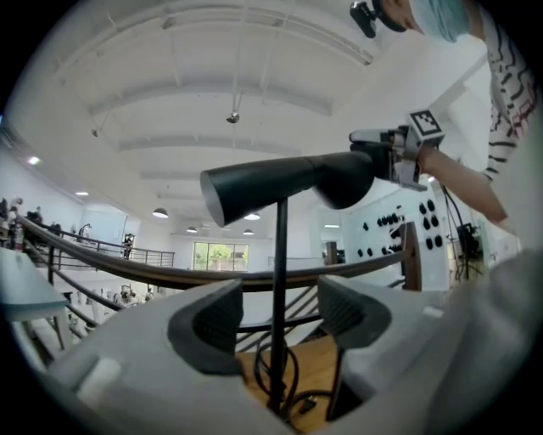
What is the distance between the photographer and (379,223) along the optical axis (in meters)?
3.00

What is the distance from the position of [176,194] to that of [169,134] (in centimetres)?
312.9

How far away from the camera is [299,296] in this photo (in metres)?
1.90

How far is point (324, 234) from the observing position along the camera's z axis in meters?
4.04

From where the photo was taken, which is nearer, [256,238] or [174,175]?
[174,175]

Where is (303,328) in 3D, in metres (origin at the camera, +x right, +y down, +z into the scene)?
(0.446, 1.874, 1.698)

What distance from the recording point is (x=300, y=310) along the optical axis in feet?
6.03

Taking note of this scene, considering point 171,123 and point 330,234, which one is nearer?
point 171,123

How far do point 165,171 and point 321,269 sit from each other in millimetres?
5405

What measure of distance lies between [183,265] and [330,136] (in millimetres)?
8177

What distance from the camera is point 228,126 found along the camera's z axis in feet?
8.24

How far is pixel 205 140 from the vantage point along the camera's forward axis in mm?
2826

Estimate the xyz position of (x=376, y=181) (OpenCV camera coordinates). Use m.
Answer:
(2.811, -0.962, 3.016)

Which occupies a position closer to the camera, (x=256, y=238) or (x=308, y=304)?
(x=308, y=304)

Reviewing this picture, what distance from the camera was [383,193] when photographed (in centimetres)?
283.3

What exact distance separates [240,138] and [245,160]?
727mm

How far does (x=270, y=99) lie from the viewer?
177.7 centimetres
